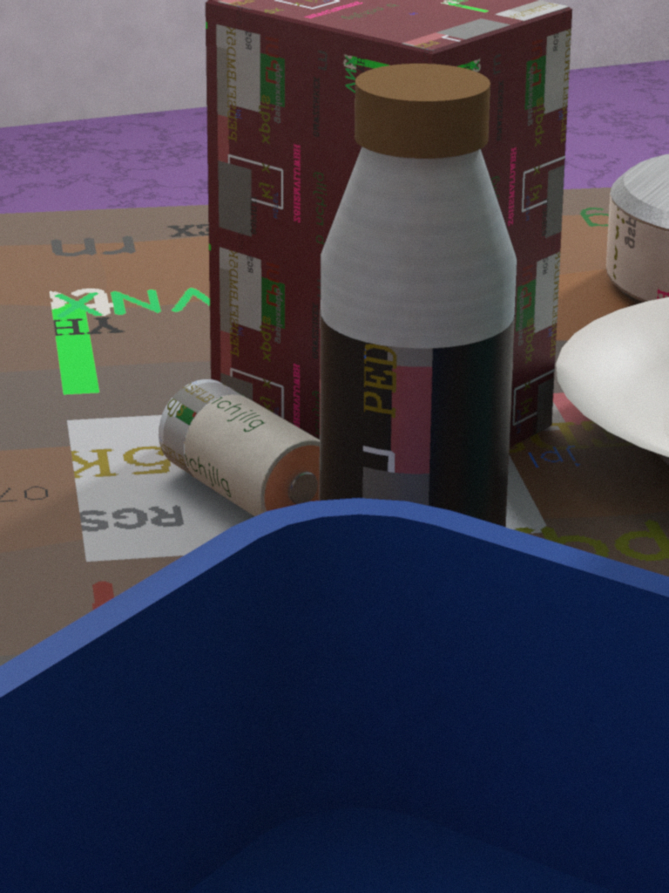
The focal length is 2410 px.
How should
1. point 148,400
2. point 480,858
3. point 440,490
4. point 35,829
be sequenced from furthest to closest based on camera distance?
point 148,400 > point 440,490 > point 480,858 > point 35,829

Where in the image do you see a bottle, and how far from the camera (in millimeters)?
(418, 303), 534 millimeters

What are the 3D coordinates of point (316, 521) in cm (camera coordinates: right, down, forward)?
(-0.4, 1.5, 48.0)

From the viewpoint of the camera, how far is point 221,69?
2.144 feet

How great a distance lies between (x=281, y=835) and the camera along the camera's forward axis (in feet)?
1.641

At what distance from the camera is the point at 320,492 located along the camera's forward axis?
1.882ft

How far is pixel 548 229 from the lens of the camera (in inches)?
26.25

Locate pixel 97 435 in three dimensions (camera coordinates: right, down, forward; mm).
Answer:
(-68, -3, 690)

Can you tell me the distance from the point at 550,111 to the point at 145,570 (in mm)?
166

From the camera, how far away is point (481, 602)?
477 millimetres

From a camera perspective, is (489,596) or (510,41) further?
(510,41)

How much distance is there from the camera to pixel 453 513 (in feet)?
1.581

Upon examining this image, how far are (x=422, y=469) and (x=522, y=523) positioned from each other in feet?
0.313

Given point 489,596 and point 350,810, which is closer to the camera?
point 489,596

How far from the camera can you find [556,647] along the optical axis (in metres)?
0.470

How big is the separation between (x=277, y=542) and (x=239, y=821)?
0.060 meters

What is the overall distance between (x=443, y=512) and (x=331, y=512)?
0.074ft

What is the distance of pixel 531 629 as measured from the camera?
1.548ft
